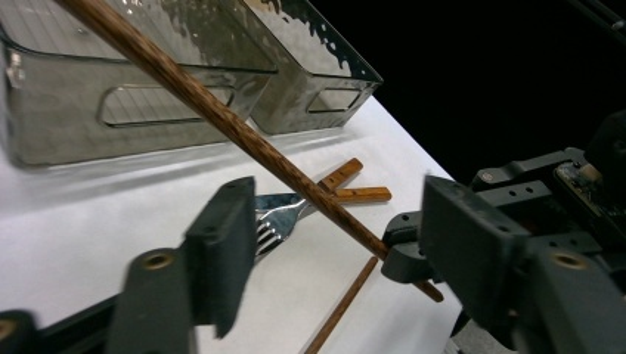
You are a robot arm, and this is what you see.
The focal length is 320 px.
I'm trying to figure out if the spot at pixel (145, 326) or the fork @ (276, 214) is closer to the camera. Which?
spot at pixel (145, 326)
what depth is the spot at pixel (39, 133) at
Measure in centimeters. Just the number.
16
i need the depth for the spot at pixel (538, 158)
Measure in centimeters. Just the number.
17
How much distance separates the camera from the spot at pixel (511, 201) in centimeters? Just the number.
16
what depth is the spot at pixel (238, 245) at
Measure in centimeters. Just the number.
8
